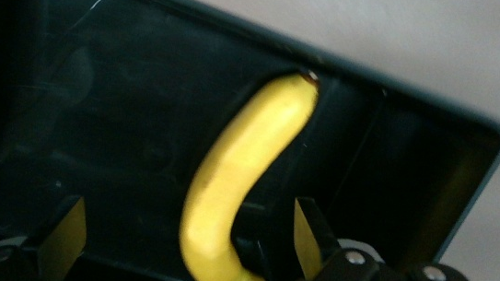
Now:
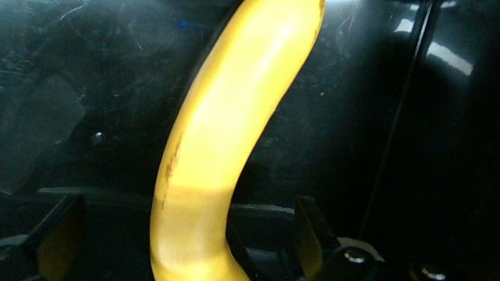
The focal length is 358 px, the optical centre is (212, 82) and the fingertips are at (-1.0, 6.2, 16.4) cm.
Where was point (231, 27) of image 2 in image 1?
[257, 104]
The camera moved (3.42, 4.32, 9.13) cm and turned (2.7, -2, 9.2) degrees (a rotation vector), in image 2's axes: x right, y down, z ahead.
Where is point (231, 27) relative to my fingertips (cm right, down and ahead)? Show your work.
In image 1: (257, 104)
Lens distortion: small
Without the rotation = (257, 104) rotated by (-2.7, 2, -9.2) degrees = (274, 113)
Disparity in y = 113 - 27 = 86 px
Pixels from centre = 113 - 82 = 31 px
Depth = (focal length · move down - pixels from centre · move ahead) / disparity = (358 · 4.32 - 31 · 9.13) / 86 = (1546.56 - 283.03) / 86 = 1263.53 / 86 = 14.7 cm
Right of the camera = (x - centre x) · depth / focal length = (231 - 212) · 14.7 / 358 = 0.8 cm
Down from the camera = (y - centre y) · depth / focal length = (27 - 82) · 14.7 / 358 = -2.3 cm
From the fingertips = (right, down, depth) - fingertips = (0.8, -2.3, 14.7) - (-1.0, 6.2, 16.4) = (1.8, -8.5, -1.7) cm
Between the fingers? no
